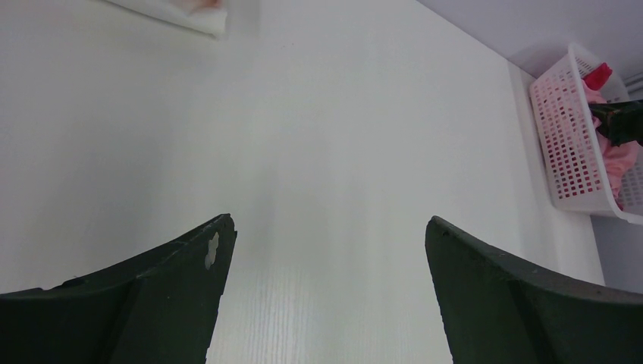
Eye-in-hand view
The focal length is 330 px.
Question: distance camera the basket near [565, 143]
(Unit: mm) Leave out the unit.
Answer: 617

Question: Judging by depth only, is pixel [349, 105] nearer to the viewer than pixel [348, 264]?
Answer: No

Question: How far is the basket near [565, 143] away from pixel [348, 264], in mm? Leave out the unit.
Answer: 527

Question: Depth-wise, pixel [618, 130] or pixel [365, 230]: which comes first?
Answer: pixel [365, 230]

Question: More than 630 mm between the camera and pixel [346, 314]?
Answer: No

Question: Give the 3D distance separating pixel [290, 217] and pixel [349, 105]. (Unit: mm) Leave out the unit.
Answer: 171

